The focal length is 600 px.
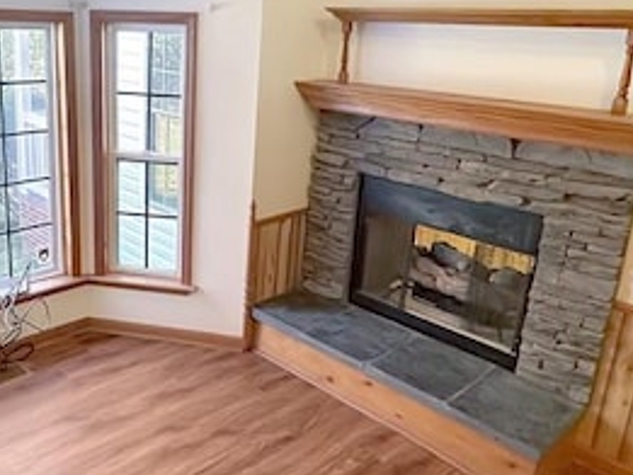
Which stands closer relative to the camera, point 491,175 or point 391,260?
point 491,175

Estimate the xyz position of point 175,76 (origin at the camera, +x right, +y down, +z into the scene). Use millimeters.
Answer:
(-821, -925, 3249)

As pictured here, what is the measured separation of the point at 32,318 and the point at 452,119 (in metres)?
2.49

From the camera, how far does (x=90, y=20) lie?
3.02 m

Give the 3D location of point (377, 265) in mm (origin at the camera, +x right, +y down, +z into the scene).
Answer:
(292, 143, 3682)

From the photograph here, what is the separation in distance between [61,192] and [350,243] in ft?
5.66

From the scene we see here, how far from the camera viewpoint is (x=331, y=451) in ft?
9.64

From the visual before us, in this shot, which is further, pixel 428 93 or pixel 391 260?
pixel 391 260

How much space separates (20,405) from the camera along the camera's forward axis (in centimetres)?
283

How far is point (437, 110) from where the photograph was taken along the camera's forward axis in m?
2.94

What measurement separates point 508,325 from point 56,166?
8.33 ft

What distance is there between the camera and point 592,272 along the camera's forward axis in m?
2.94

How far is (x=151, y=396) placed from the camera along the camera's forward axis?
3083 millimetres

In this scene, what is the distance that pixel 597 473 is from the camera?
10.3 feet

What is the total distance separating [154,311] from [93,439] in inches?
40.5

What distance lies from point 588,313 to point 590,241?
0.33 meters

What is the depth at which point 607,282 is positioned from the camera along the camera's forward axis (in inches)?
115

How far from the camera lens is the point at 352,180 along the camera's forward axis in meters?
3.55

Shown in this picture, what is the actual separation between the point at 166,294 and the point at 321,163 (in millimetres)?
1226

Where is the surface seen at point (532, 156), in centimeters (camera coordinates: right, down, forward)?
(90, -38, 294)
